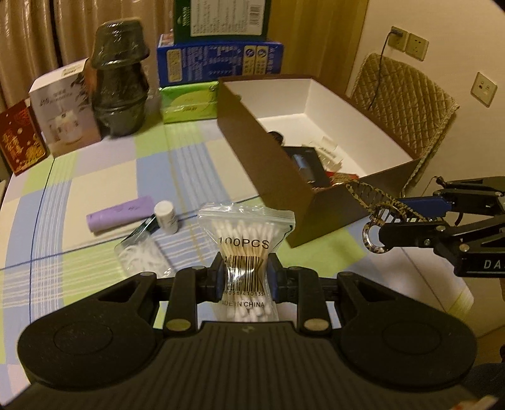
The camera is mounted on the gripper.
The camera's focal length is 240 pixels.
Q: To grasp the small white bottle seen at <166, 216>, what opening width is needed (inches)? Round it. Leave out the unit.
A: 1
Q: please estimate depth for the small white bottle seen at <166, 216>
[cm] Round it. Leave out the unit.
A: 30
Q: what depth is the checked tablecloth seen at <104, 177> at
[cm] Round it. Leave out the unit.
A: 39
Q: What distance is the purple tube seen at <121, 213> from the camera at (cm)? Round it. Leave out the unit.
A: 32
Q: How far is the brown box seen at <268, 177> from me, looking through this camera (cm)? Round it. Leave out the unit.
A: 33
